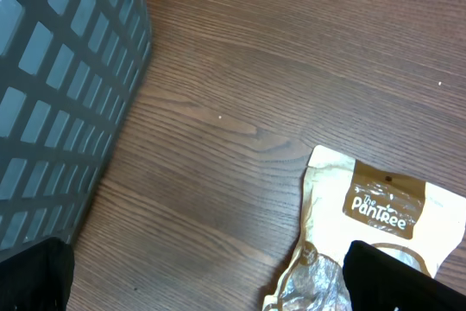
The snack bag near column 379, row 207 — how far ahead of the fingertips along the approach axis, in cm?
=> 15.2 centimeters
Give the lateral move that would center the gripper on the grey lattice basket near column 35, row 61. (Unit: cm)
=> 9.1 centimeters to the left
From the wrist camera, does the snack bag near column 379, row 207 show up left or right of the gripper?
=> Right
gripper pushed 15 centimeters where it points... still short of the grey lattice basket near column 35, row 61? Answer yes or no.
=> No
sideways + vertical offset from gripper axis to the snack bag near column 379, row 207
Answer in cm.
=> 17.4 centimeters to the right; 9.4 centimeters down
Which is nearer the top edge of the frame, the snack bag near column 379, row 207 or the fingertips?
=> The snack bag near column 379, row 207
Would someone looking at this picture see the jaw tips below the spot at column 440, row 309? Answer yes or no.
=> No
